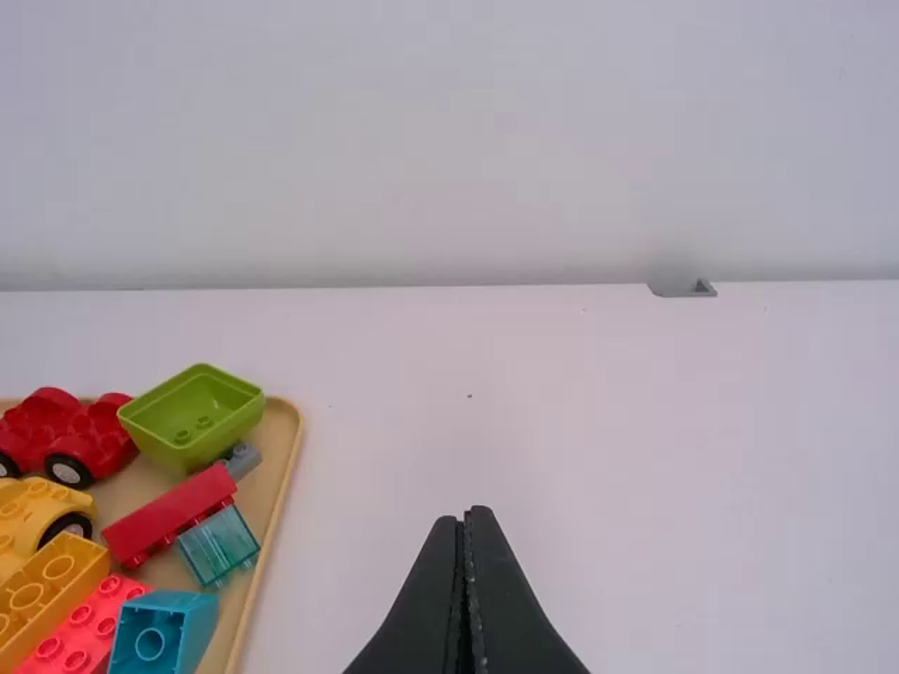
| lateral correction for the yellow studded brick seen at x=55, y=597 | left |
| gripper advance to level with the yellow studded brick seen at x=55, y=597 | 10.1 cm |
